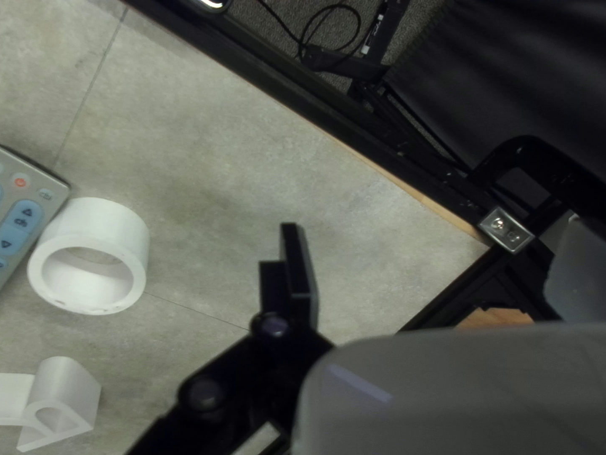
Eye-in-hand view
farther from camera (the table near (200,168) vs the spot at pixel (559,407)): table near (200,168)
spatial distance the spot at pixel (559,407) to the table near (200,168) (mm): 231
the spot at pixel (511,380) camera range (mm): 75
camera-nearest of the spot at pixel (177,194) and the spot at pixel (421,392): spot at pixel (421,392)
the spot at pixel (170,118) z distance from camera (mm): 248
